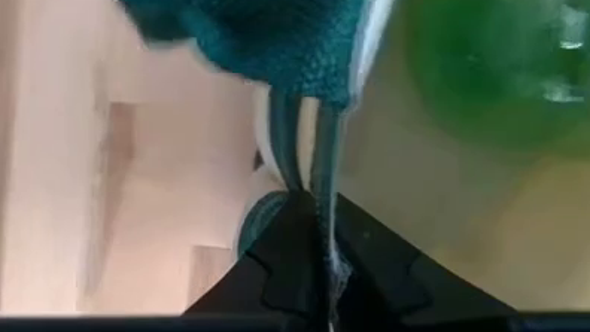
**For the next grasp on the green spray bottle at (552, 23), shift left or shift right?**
Right

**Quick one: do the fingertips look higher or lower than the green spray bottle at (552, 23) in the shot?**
Lower

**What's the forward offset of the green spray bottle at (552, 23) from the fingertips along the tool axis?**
About 129 millimeters

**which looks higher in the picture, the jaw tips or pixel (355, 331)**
The jaw tips

